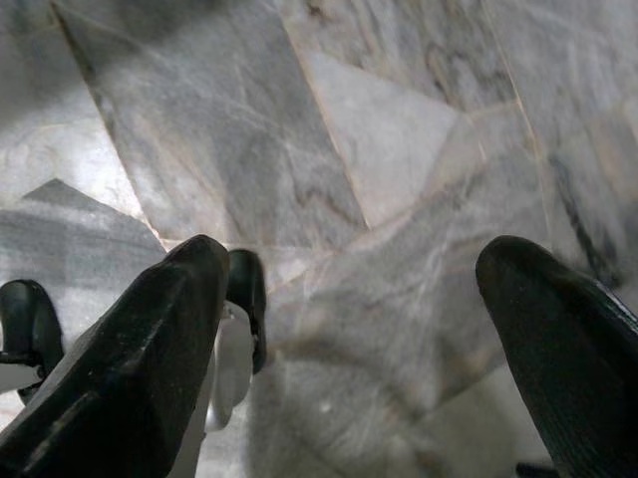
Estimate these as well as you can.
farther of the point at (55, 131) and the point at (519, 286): the point at (55, 131)
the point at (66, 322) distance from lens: 60.1 centimeters
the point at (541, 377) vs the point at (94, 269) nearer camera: the point at (541, 377)
